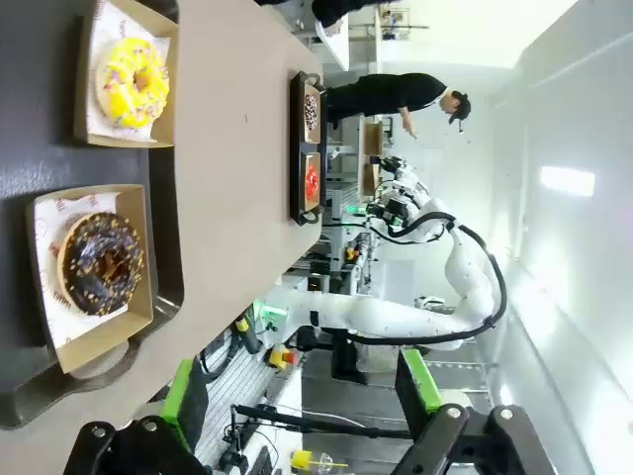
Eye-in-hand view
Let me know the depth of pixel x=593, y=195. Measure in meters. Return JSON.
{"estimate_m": 2.05}
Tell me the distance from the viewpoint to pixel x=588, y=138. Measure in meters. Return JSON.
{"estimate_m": 2.07}
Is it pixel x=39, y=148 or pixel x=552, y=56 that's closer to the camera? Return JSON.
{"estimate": "pixel x=39, y=148"}
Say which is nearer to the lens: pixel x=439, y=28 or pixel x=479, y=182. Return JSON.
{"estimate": "pixel x=439, y=28"}
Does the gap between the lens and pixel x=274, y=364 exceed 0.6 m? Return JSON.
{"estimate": true}
